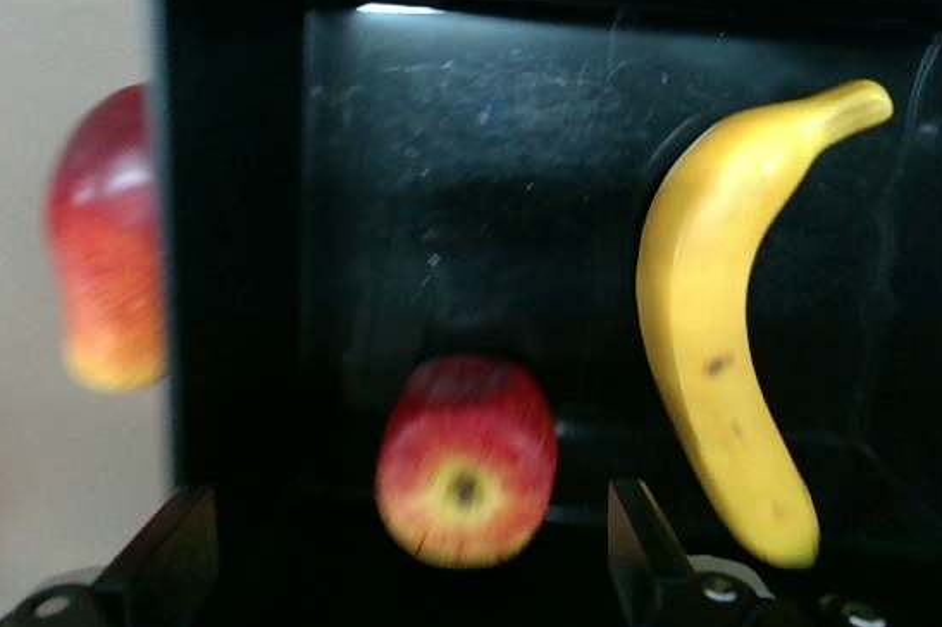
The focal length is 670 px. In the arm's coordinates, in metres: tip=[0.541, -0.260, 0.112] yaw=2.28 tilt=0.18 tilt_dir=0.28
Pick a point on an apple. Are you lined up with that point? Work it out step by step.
Apple: pixel (467, 460)
Where the gripper would land: (454, 323)
Gap right in the picture ≈ 0.009 m
Gap up in the picture ≈ -0.025 m
Picture right, in the arm's axes = (cos(yaw), sin(yaw)) = (cos(2.28), sin(2.28)) = (-0.651, 0.759)
Picture up, in the arm's axes = (-sin(yaw), cos(yaw)) = (-0.759, -0.651)
Move = gap right × picture right + gap up × picture up = 0.009 × (-0.651, 0.759) + (-0.025) × (-0.759, -0.651) = (0.013, 0.023) m
Goal = tip + move = (0.541, -0.260) + (0.013, 0.023) = (0.554, -0.237) m
Length of the move = √(0.013² + 0.023²) = 0.026 m
Lined up (within 0.02 m)? 0.026 ≥ 0.02, so no
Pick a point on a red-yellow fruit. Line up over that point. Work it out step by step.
Red-yellow fruit: pixel (109, 240)
Where the gripper would land: (454, 323)
Gap right in the picture ≈ -0.110 m
Gap up in the picture ≈ 0.050 m
Picture right, in the arm's axes = (cos(yaw), sin(yaw)) = (cos(2.28), sin(2.28)) = (-0.651, 0.759)
Picture up, in the arm's axes = (-sin(yaw), cos(yaw)) = (-0.759, -0.651)
Move = gap right × picture right + gap up × picture up = -0.110 × (-0.651, 0.759) + 0.050 × (-0.759, -0.651) = (0.034, -0.116) m
Goal = tip + move = (0.541, -0.260) + (0.034, -0.116) = (0.575, -0.376) m
Length of the move = √(0.034² + (-0.116)²) = 0.121 m
Lined up to begin with (within 0.02 m)? 0.121 ≥ 0.02, so no
